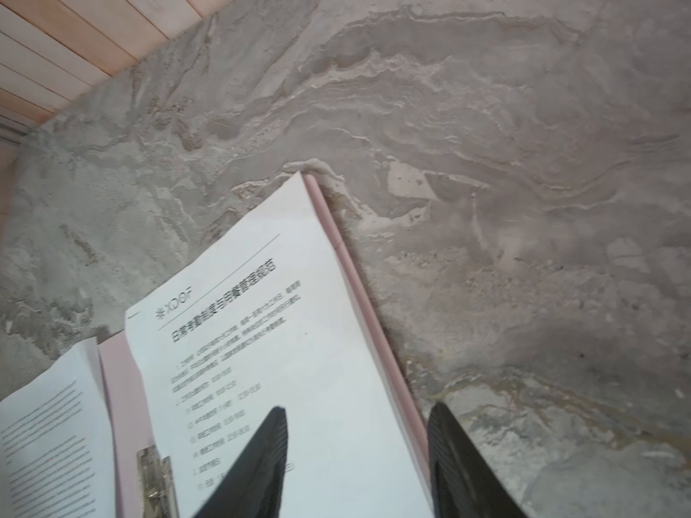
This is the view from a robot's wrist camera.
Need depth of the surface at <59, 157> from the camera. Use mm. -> That's 438mm.
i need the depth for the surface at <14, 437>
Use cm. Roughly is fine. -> Its depth is about 36cm.
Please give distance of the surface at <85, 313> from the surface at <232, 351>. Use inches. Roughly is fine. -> It comes to 9in.
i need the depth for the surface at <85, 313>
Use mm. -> The surface at <85, 313> sits about 337mm away.
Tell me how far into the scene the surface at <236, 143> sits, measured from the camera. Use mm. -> The camera is 261mm from the surface at <236, 143>.
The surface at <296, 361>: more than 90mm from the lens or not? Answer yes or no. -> yes
